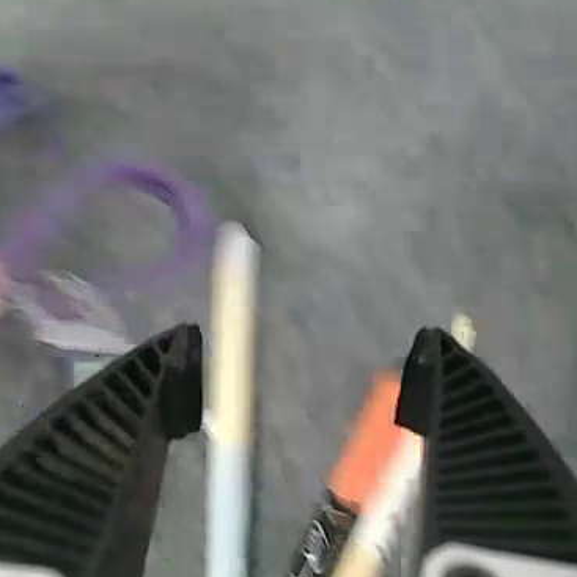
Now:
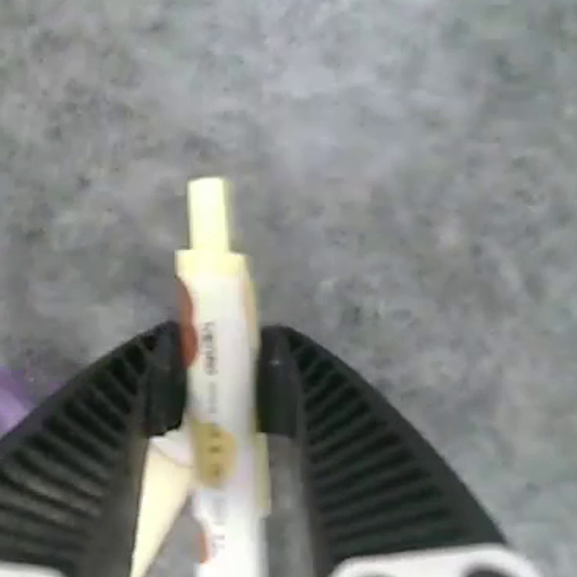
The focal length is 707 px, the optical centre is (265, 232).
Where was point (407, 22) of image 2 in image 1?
[363, 48]
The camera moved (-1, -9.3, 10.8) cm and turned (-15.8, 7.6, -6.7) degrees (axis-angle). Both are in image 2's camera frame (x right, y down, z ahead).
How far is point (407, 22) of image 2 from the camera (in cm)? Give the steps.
Same point in image 1: (363, 48)
Lens distortion: small
With the camera's turn undone = (363, 48) rotated by (15.8, -7.6, 6.7) degrees = (309, -169)
Disparity in y = -169 - 22 = -191 px
Pixels from centre = -169 - 232 = -401 px
Depth = (focal length * move down - pixels from centre * move ahead) / disparity = (707 * (-9.3) - (-401) * 10.8) / (-191) = (-6575.1 - (-4330.8)) / (-191) = -2244.3 / (-191) = 11.8 cm
